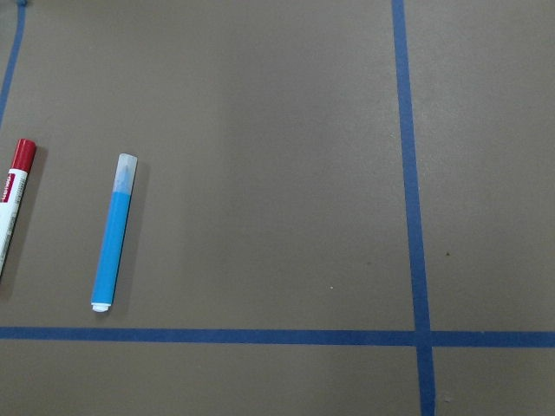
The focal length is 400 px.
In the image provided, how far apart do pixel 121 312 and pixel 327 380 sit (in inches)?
6.70

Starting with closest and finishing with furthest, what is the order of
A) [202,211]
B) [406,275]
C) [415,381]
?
[415,381], [406,275], [202,211]

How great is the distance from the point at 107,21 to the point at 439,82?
337 millimetres

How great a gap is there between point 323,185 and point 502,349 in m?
0.166

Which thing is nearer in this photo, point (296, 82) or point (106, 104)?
point (296, 82)

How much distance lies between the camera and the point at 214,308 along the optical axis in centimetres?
30.7

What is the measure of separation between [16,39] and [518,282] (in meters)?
0.538

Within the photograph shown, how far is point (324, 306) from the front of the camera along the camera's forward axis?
29.1 cm

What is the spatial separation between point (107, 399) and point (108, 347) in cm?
3.7

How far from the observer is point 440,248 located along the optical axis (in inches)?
11.25

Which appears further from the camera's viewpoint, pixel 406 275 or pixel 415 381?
pixel 406 275

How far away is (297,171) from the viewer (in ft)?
1.068

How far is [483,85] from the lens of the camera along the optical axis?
314 millimetres

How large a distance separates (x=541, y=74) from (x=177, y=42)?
319 mm

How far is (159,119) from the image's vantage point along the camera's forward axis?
36.9cm

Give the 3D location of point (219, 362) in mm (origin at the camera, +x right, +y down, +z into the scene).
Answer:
(-43, 115, 295)

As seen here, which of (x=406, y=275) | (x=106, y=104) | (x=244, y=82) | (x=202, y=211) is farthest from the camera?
(x=106, y=104)

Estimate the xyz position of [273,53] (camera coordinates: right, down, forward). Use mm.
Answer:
(-4, -140, 364)

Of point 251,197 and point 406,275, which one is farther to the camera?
point 251,197

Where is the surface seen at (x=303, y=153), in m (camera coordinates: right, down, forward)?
(0.021, -0.043, 0.329)

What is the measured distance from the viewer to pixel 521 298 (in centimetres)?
26.6

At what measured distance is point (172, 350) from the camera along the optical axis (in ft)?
1.001

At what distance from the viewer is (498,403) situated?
0.252 metres
